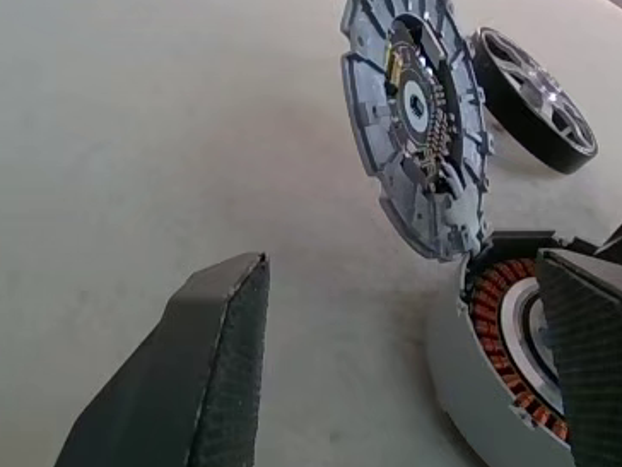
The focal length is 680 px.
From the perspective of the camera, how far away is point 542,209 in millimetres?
304

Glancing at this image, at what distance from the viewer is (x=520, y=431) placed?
0.555 ft

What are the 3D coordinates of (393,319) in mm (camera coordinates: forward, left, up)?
(210, -26, -27)

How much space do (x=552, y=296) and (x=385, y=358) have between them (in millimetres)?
101

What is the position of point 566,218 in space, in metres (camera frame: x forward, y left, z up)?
(0.306, -0.118, 0.007)

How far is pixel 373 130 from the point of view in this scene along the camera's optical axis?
0.527 ft

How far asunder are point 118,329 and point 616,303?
125 mm

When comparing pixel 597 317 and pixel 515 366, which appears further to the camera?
pixel 515 366

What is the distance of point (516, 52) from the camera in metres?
0.349

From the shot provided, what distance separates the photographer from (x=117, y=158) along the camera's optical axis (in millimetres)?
214

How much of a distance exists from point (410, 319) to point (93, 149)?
0.372 feet

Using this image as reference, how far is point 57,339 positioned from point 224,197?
0.250ft

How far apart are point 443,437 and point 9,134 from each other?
0.154m

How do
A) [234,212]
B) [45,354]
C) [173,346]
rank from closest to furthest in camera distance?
[173,346], [45,354], [234,212]

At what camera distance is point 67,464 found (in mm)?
64

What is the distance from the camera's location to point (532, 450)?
16.9cm

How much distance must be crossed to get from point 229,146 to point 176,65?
49 millimetres

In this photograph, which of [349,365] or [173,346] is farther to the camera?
[349,365]

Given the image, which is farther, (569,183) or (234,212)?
(569,183)

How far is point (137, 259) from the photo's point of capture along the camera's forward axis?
18.8 centimetres

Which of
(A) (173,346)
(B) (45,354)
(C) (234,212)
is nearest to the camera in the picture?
(A) (173,346)

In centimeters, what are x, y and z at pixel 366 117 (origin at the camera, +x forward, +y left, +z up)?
(15.9, -1.3, 2.8)

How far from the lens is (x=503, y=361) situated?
18.1 cm
